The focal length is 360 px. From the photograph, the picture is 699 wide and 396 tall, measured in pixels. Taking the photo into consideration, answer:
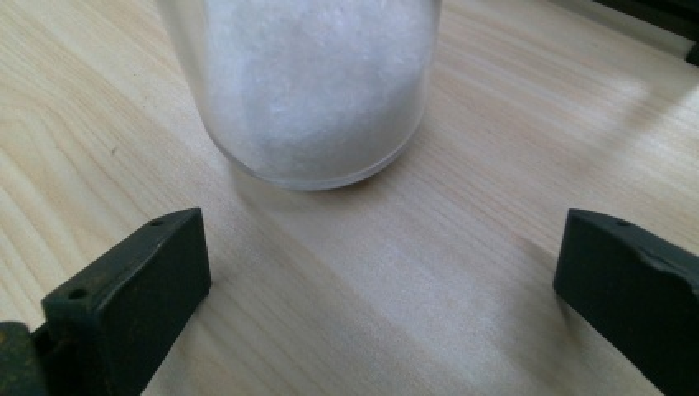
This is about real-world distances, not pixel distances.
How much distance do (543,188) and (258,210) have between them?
0.10m

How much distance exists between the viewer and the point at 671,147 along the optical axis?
5.46 inches

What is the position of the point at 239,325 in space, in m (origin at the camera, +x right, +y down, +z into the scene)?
(-0.033, 0.039, 0.107)

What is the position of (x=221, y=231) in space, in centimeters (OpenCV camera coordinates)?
(-4.3, 1.2, 12.2)

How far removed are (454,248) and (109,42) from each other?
0.587 feet

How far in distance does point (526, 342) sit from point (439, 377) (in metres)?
0.03

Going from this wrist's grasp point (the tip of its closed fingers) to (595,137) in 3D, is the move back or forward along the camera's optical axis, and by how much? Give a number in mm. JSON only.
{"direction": "forward", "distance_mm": 29}

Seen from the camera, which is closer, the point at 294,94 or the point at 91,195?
the point at 294,94

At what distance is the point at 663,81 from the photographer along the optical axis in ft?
0.51

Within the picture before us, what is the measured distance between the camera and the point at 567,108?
0.15m

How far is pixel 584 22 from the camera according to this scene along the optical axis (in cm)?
17.4

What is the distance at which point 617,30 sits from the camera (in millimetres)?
171

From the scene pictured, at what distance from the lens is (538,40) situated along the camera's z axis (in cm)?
16.8

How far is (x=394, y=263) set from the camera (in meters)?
0.12

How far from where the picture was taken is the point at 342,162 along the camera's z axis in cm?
11.0

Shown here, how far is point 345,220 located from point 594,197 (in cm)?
9.0

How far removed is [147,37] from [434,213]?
0.508 ft

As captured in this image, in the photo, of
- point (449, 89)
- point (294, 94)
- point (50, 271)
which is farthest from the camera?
point (449, 89)

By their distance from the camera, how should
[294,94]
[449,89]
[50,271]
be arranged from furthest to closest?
1. [449,89]
2. [50,271]
3. [294,94]

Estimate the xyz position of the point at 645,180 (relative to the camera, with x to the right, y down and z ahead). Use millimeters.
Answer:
(110, -6, 132)

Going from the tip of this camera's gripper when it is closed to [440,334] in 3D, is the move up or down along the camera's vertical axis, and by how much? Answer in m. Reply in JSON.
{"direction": "down", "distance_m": 0.034}

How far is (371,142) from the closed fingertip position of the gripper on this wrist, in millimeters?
24

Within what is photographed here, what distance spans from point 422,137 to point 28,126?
158mm

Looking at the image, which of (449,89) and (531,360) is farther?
(449,89)

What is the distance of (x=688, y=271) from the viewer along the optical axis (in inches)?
2.44

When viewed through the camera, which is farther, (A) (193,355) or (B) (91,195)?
(B) (91,195)

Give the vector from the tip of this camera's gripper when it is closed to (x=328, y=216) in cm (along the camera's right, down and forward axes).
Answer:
(-1.6, 0.0, 1.2)
